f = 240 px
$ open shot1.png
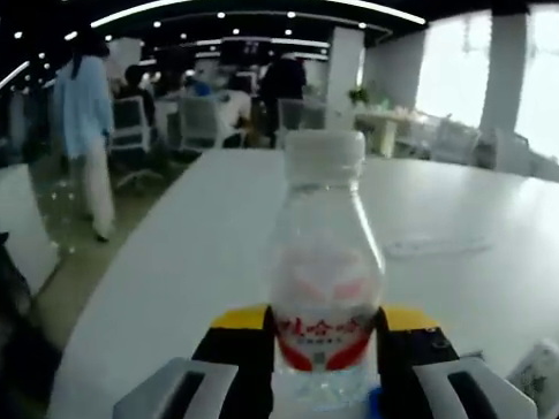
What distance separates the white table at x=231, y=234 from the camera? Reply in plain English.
Its depth is about 0.4 metres.
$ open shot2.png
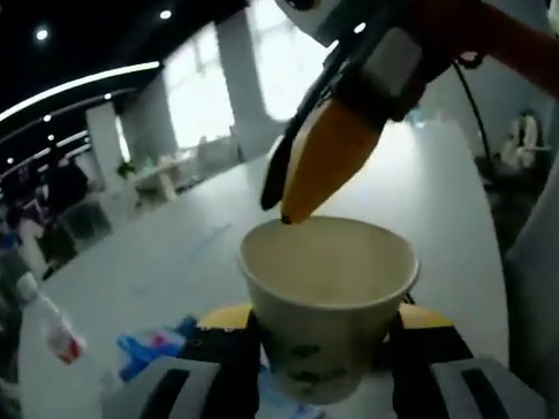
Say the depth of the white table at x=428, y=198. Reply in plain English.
Approximately 0.4 metres.
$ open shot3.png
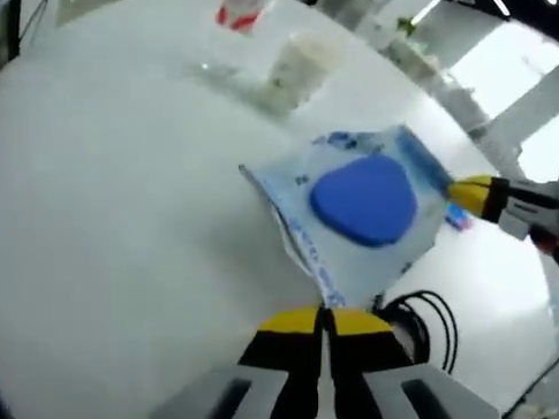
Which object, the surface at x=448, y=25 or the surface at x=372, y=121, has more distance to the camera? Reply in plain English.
Probably the surface at x=448, y=25.
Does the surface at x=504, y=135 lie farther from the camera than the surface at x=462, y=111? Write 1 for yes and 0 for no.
0
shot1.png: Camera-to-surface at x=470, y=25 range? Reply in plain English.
Around 1.9 metres.
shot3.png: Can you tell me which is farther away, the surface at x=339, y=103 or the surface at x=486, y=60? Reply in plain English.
The more distant is the surface at x=486, y=60.
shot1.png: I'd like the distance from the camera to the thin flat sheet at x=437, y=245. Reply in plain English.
Depth: 0.4 metres.
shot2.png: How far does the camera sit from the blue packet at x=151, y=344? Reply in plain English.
I'd say 0.2 metres.
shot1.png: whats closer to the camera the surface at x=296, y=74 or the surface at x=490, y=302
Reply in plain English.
That's the surface at x=490, y=302.
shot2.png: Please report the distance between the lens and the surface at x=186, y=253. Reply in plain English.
Its depth is about 0.5 metres.
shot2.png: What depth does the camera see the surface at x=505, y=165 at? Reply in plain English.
It's about 1.0 metres away.
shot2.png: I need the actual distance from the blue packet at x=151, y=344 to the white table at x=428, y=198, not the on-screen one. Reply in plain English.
Straight line: 0.5 metres.
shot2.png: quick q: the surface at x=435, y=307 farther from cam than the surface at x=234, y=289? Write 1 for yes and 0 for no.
0
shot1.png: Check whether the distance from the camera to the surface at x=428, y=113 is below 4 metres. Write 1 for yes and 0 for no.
1
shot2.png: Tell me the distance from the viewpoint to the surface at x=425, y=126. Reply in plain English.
It's 1.3 metres away.
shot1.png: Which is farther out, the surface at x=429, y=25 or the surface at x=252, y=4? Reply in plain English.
The surface at x=252, y=4 is further.
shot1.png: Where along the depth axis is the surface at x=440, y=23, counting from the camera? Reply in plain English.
I'd estimate 2.5 metres.
